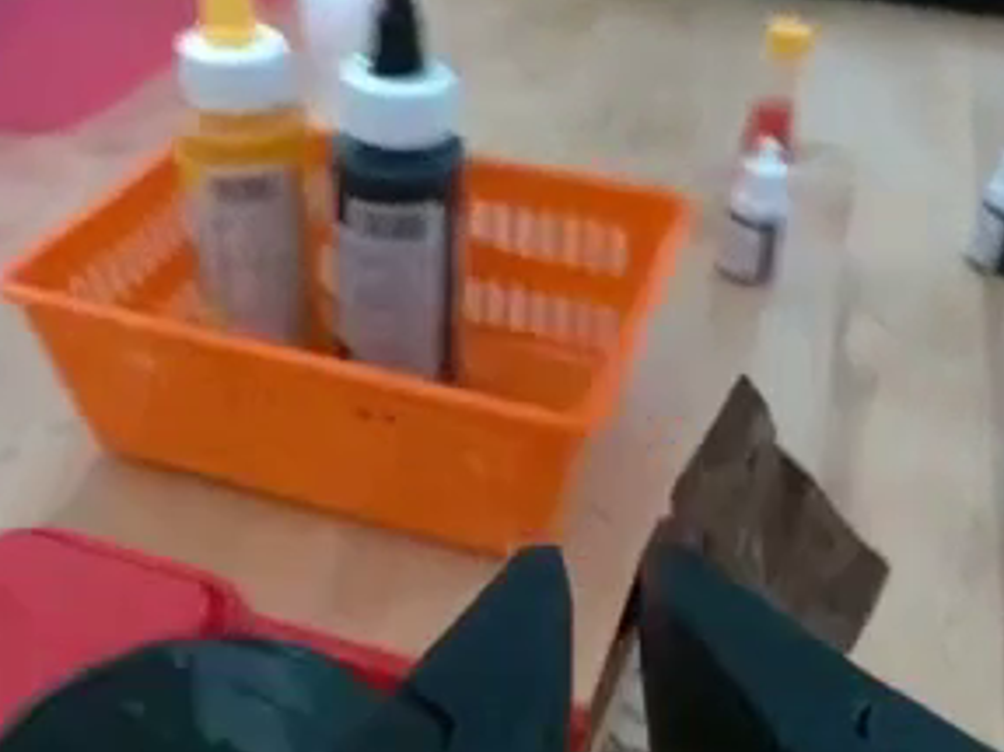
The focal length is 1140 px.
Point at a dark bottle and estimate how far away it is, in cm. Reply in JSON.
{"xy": [400, 166], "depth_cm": 27.6}
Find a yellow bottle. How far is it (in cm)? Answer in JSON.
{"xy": [239, 180], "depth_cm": 29.5}
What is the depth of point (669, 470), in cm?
31.1
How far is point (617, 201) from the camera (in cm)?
32.1
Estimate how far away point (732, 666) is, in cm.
7.8
